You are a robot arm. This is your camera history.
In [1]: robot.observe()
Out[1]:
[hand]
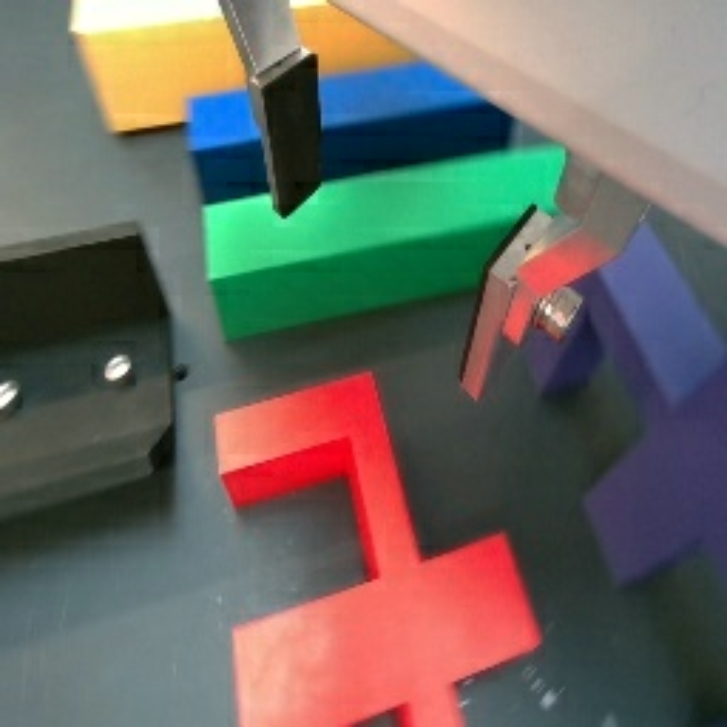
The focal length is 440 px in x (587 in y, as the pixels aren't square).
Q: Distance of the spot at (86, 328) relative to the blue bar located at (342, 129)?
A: 6.2 inches.
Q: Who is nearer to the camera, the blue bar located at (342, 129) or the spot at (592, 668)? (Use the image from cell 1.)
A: The spot at (592, 668).
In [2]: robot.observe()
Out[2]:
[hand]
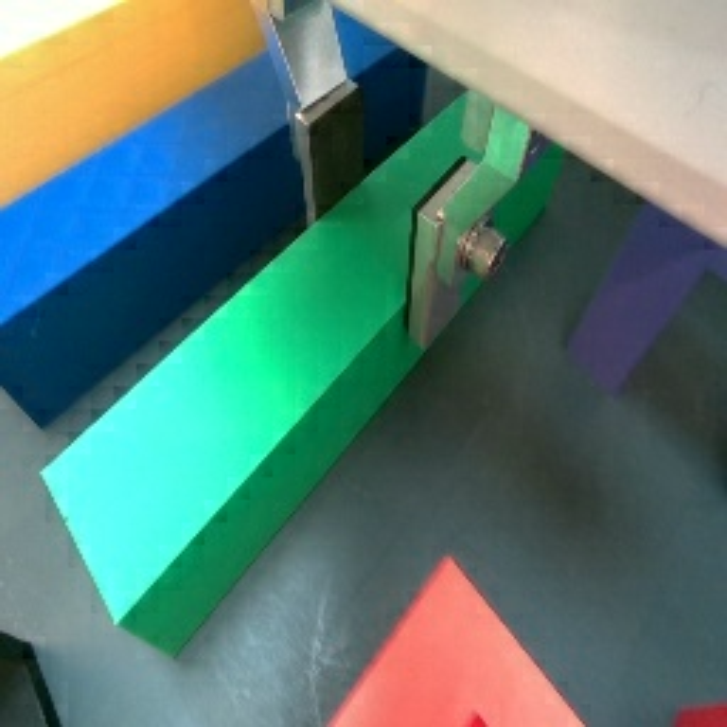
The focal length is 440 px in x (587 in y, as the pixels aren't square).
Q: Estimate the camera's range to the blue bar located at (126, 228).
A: 5.5 inches.
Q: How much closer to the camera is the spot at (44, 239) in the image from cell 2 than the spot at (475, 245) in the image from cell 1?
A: 3.6 inches.
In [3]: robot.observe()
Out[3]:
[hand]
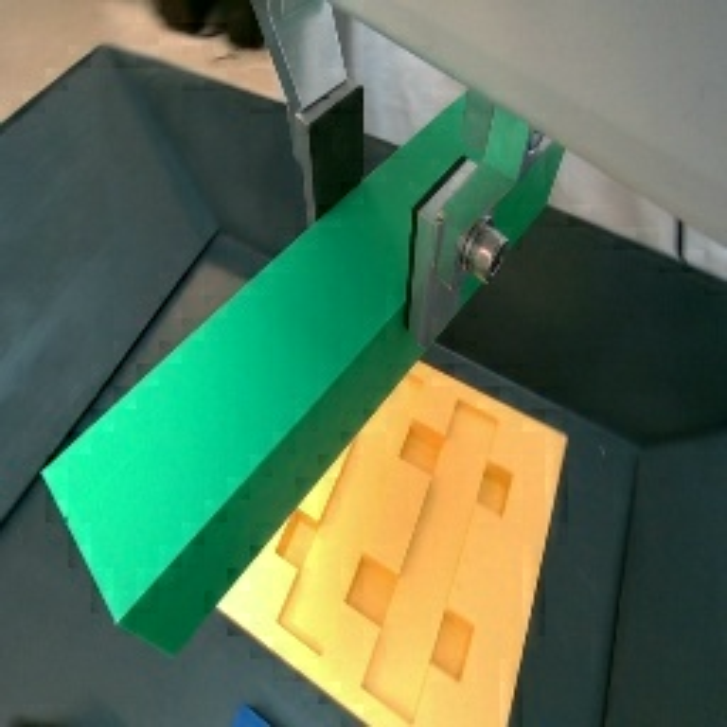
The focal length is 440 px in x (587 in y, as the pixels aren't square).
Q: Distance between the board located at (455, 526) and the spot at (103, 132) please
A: 20.0 inches.
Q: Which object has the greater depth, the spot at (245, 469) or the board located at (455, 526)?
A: The board located at (455, 526).
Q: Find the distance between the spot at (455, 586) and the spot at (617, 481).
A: 8.0 inches.
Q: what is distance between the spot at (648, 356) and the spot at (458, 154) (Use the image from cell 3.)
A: 12.8 inches.
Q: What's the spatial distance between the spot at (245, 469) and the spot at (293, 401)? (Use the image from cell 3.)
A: 0.7 inches.
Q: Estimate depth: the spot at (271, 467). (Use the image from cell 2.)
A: 4.7 inches.
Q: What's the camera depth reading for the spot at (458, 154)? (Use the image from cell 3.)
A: 6.1 inches.
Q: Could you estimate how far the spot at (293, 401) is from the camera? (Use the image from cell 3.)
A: 4.4 inches.
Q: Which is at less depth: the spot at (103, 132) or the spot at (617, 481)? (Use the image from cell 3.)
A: The spot at (617, 481).
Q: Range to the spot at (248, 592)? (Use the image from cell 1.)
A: 7.1 inches.
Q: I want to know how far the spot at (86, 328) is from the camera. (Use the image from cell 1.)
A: 8.6 inches.
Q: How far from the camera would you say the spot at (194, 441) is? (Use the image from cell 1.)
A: 8.1 inches.
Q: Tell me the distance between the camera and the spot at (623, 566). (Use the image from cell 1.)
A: 7.1 inches.
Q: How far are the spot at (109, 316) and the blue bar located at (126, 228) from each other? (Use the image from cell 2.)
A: 1.0 inches.
